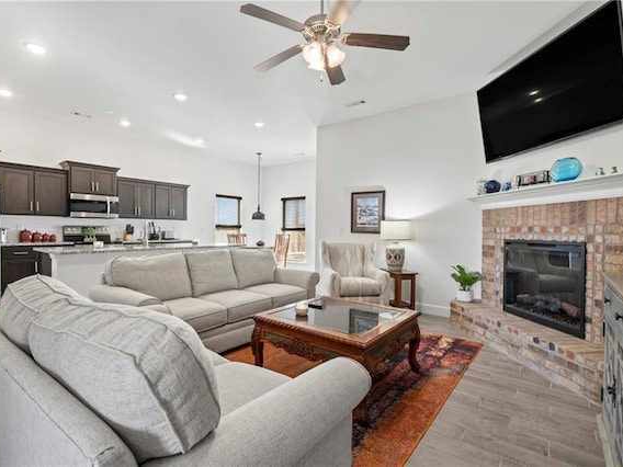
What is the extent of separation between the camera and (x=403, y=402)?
219cm

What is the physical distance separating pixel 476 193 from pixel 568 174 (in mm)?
1335

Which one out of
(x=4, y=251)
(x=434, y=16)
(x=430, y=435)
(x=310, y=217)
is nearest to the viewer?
(x=430, y=435)

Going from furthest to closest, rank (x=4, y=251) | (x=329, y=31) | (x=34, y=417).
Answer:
1. (x=4, y=251)
2. (x=329, y=31)
3. (x=34, y=417)

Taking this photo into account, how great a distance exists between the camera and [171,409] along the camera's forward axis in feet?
2.34

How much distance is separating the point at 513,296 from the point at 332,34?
305 cm

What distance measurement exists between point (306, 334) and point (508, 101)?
3145 millimetres

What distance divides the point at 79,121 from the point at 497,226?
6.54m

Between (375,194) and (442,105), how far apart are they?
150cm

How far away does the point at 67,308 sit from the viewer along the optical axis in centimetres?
101

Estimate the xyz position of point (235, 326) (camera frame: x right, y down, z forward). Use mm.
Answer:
(-697, 847, 2994)

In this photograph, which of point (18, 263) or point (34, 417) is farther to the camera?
point (18, 263)

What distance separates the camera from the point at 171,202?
23.1 feet

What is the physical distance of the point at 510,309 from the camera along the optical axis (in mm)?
3434

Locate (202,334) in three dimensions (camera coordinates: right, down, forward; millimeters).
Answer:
(-905, 842, 2713)

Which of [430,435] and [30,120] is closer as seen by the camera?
[430,435]

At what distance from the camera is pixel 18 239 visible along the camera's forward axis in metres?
5.19

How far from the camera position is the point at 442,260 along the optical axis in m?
4.46

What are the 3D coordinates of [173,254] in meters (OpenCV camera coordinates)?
(-1.38, 0.22, 3.27)

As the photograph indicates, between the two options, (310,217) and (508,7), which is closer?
(508,7)

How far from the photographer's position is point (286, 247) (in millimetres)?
8397

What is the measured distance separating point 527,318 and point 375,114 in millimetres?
3405

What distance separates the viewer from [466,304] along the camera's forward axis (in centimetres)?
382
